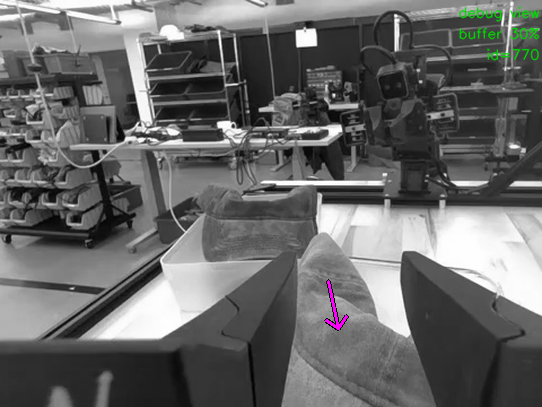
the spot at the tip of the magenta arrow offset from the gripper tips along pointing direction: 7 centimetres
